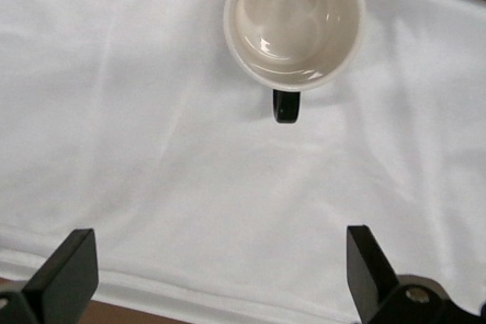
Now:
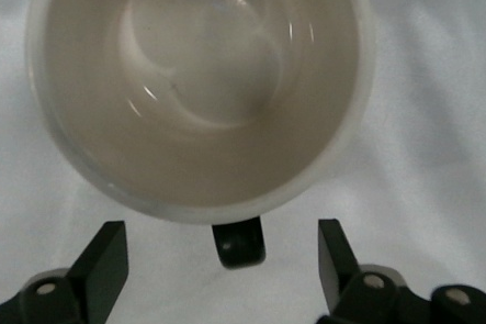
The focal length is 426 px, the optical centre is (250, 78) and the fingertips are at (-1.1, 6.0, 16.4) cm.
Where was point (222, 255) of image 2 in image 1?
[277, 113]
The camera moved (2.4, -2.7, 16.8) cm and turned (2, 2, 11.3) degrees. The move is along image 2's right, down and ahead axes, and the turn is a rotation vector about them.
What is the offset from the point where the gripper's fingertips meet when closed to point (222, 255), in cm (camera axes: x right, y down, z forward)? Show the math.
Same point in image 1: (277, 113)
Lens distortion: small
With the camera's turn undone = (277, 113) rotated by (-2, -2, -11.3) degrees = (270, 123)
Shift in y = 123 - 255 = -132 px
Pixels from centre = 123 - 78 = 45 px
Depth = (focal length × move down - pixels from centre × move ahead) / shift = (426 × (-2.7) - 45 × 16.8) / (-132) = (-1150.2 - 756) / (-132) = -1906.2 / (-132) = 14.4 cm
Right of the camera = (x - centre x) × depth / focal length = (222 - 250) × 14.4 / 426 = -0.9 cm
Down from the camera = (y - centre y) × depth / focal length = (255 - 78) × 14.4 / 426 = 6.0 cm
Offset = (right, down, depth) - fingertips = (-0.9, 6.0, 14.4) - (-1.1, 6.0, 16.4) = (0.2, 0.0, -2.0) cm
Between the fingers? yes
